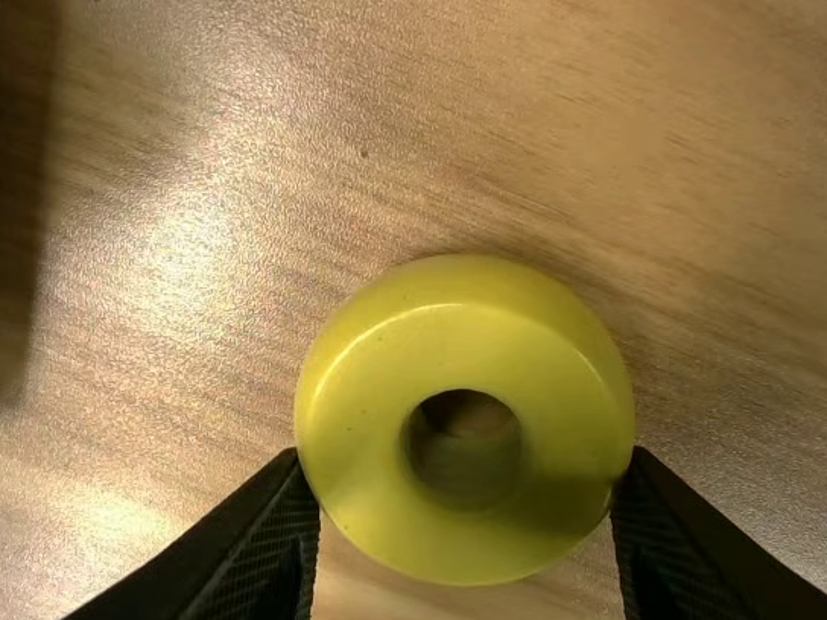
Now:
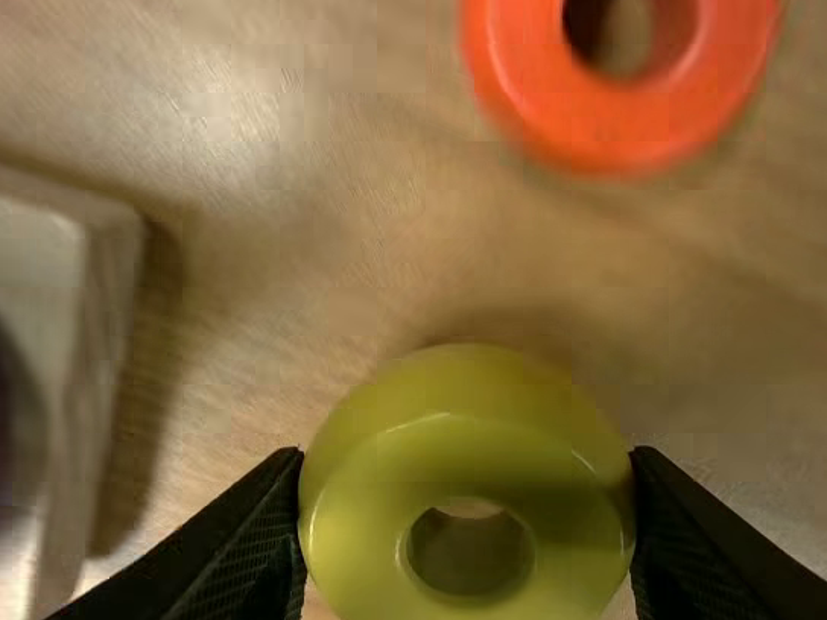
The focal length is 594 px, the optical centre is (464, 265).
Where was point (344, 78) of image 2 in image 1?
out of view
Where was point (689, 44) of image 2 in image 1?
out of view
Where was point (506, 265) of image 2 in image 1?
out of view
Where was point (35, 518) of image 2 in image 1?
out of view
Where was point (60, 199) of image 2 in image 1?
out of view
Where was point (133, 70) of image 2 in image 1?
out of view
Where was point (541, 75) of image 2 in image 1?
out of view
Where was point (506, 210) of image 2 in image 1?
out of view
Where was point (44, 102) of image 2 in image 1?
out of view
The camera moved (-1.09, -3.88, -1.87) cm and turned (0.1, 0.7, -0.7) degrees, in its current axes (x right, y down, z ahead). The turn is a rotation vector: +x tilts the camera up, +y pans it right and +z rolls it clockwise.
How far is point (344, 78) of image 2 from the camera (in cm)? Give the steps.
Same point in image 1: out of view, so can't triangulate
Depth by eye ≈ 9.6 cm
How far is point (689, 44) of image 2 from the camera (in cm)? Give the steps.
Same point in image 1: out of view, so can't triangulate
Depth by eye ≈ 7.4 cm
